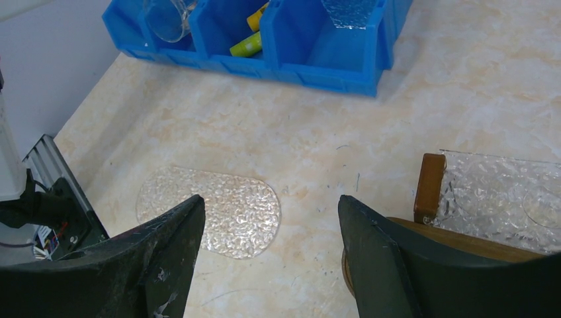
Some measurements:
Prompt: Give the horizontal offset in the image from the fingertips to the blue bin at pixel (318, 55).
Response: The side-to-side move that centers the gripper on the blue bin at pixel (318, 55) is 6.6 cm right.

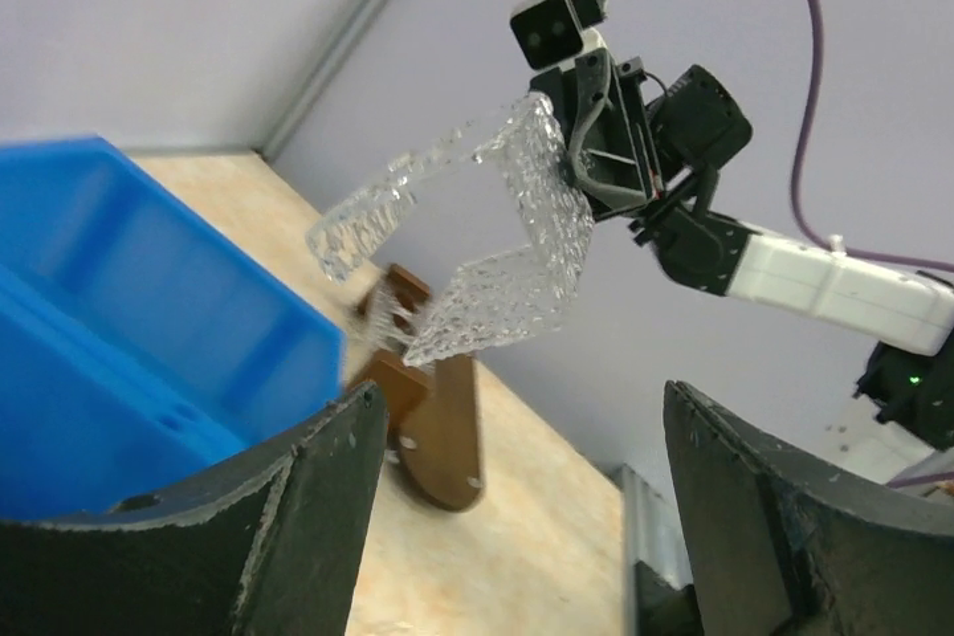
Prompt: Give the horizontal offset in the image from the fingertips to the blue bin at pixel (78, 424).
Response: The side-to-side move that centers the gripper on the blue bin at pixel (78, 424) is 20.2 cm left.

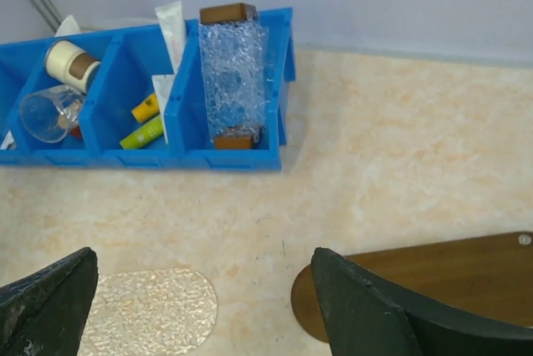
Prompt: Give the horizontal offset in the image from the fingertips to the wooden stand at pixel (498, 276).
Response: The side-to-side move that centers the gripper on the wooden stand at pixel (498, 276) is 31.1 cm right.

